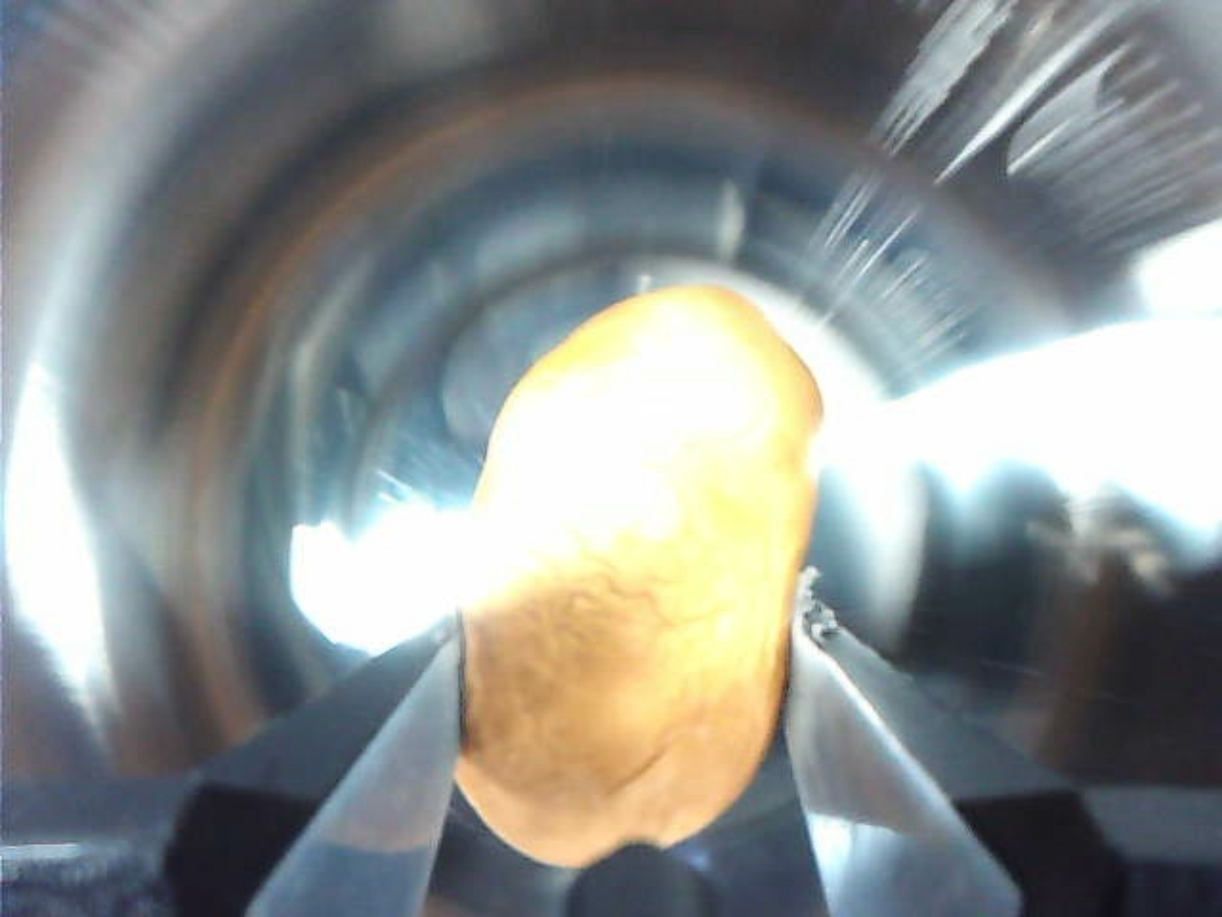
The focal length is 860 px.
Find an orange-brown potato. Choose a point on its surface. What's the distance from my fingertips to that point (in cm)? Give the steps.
Where the fingertips would meet: at (625, 622), depth ≈ 13.4 cm
Orange-brown potato: at (638, 574), depth ≈ 11.6 cm
Ahead = object depth − fingertip depth = 11.6 − 13.4 = -1.8 cm
Right of the fingertips ≈ 0.2 cm
Down from the fingertips ≈ -1.0 cm
Distance = √(ahead² + right² + down²) = √((-1.8)² + 0.2² + (-1.0)²) = 2.1 cm
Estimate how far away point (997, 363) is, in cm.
19.1
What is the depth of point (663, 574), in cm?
11.6
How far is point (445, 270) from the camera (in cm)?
19.8
